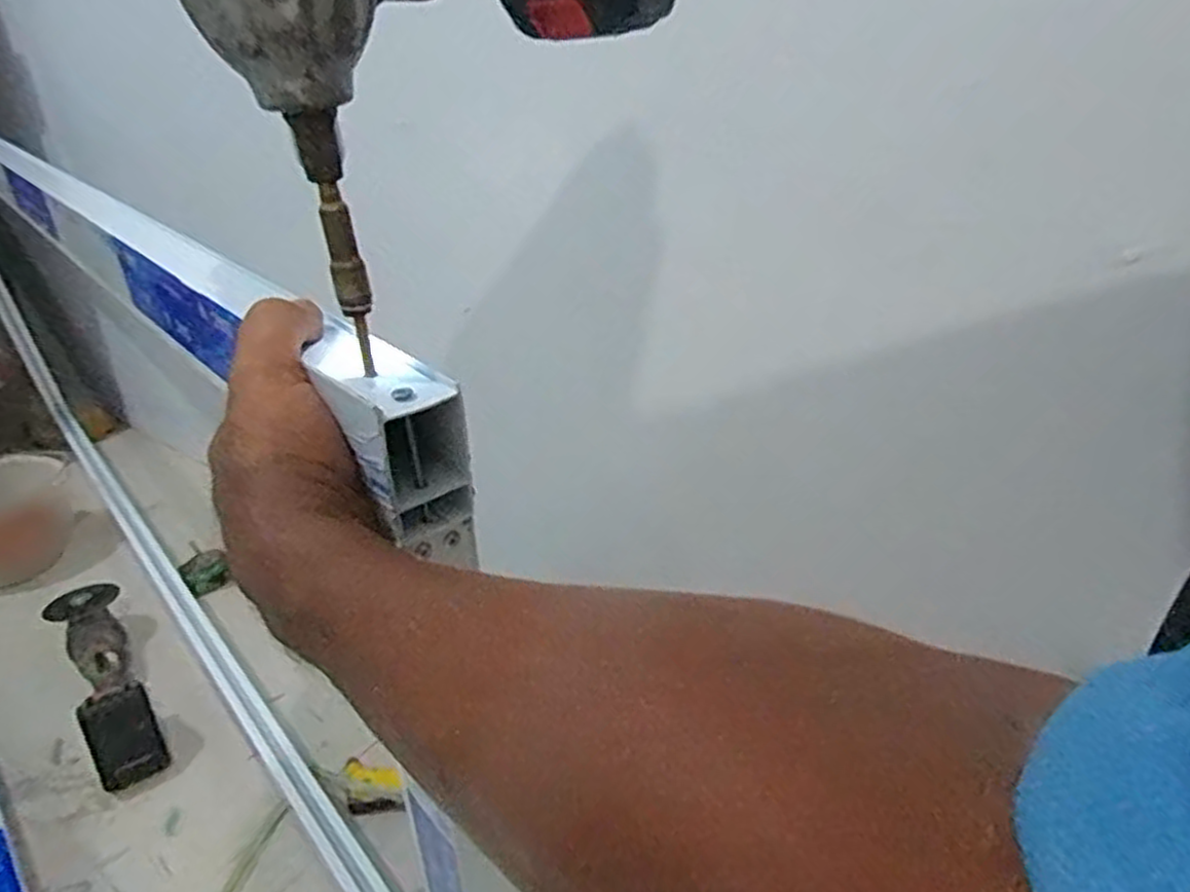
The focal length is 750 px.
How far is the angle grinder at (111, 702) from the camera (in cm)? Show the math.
Endpoints: (73, 589), (139, 783)
Real span ≈ 29.3 cm
Span in pixels = √((139 − 73)² + (783 − 589)²) = 205 px
Depth = focal length × real span ÷ span in pixels = 750 × 29.3 ÷ 205 = 107.2 cm
